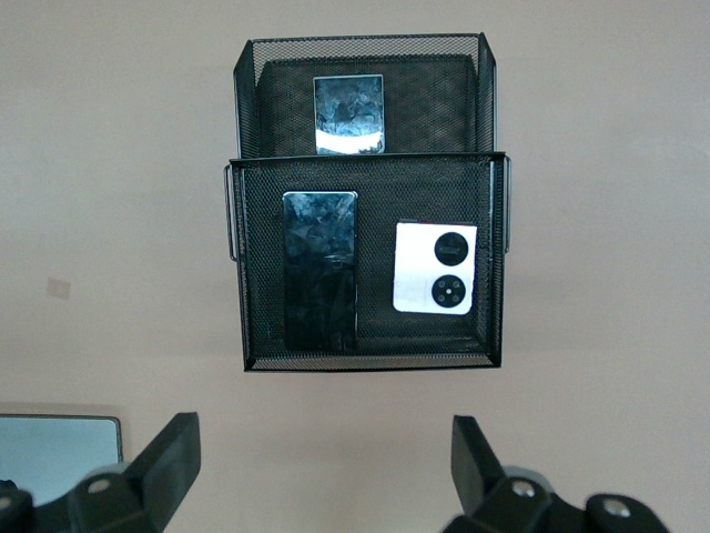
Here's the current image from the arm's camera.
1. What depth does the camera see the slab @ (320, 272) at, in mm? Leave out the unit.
417
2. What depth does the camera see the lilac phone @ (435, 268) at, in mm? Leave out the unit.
403
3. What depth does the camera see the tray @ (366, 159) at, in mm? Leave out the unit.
397
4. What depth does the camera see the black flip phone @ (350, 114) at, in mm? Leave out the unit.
447
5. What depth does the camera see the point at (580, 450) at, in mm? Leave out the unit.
576
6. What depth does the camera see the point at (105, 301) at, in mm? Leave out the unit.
560
